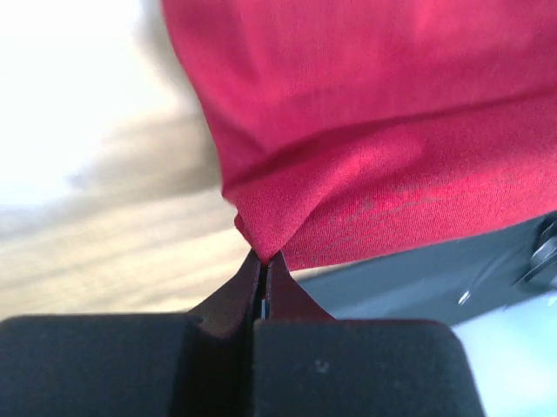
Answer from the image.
1. Is the surface at <408, 24> nearer to the camera than the wooden bench located at <113, 234>, or the other way round?
The surface at <408, 24>.
2. For this image, determine the depth of the dark strip located at <418, 278>. Round it.
0.31 m.
3. What is the distance between the wooden bench located at <113, 234> and the dark strip located at <418, 278>, measured point to point? Round it.
0.25 m.
4. Measure how far the crimson t-shirt located at <374, 113> and the surface at <408, 24> are from each other. Round it.
0.05 m.
5. Checking: how far is the crimson t-shirt located at <374, 113> from my camera right now? Round it.
0.19 m.
6. The surface at <312, 112>: more than 0.07 m from the lens or not?
Yes.
